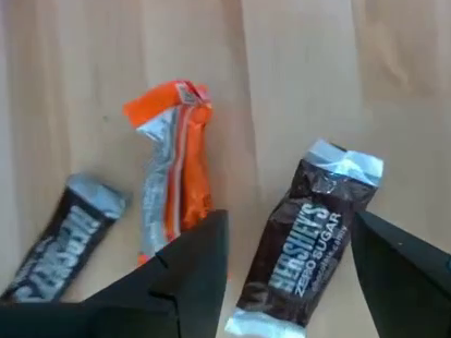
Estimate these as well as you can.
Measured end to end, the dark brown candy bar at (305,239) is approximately 3 in.
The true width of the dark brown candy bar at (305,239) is 1 in.
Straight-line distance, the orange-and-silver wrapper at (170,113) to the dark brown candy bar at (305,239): 3 in.
